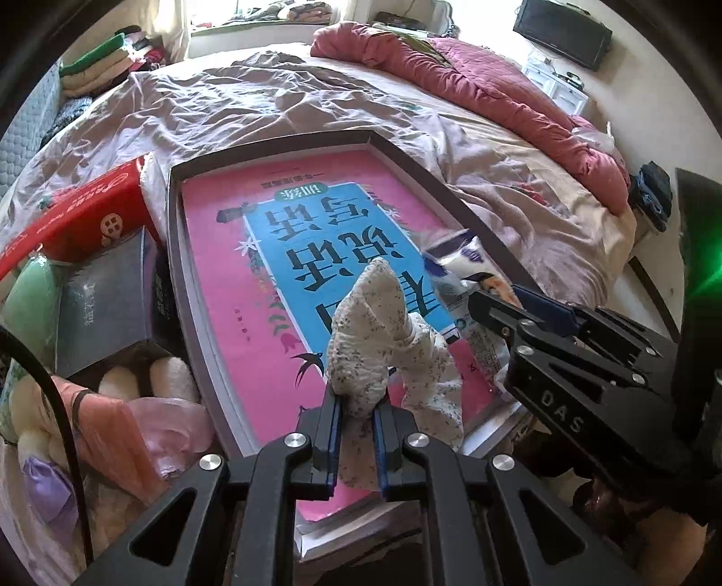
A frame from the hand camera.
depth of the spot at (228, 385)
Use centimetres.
13.8
